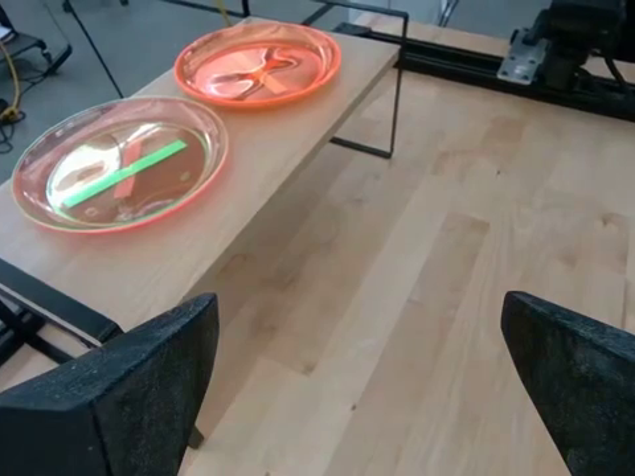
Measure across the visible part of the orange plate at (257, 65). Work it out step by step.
Physical size ≈ 15.8 cm
Opposite edges: (175, 75), (340, 54)
Size in pixels = √((340 - 175)² + (75 - 54)²) = 166 px
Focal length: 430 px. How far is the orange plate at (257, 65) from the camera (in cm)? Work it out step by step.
Distance = focal length × physical size / size in pixels = 430 × 15.8 / 166 = 40.9 cm
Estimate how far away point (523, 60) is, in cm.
66.3
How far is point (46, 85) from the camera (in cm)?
245.3
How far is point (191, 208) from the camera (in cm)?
30.1
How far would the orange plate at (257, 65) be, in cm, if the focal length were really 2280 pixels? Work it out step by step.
Distance = focal length × physical size / size in pixels = 2280 × 15.8 / 166 = 217.0 cm
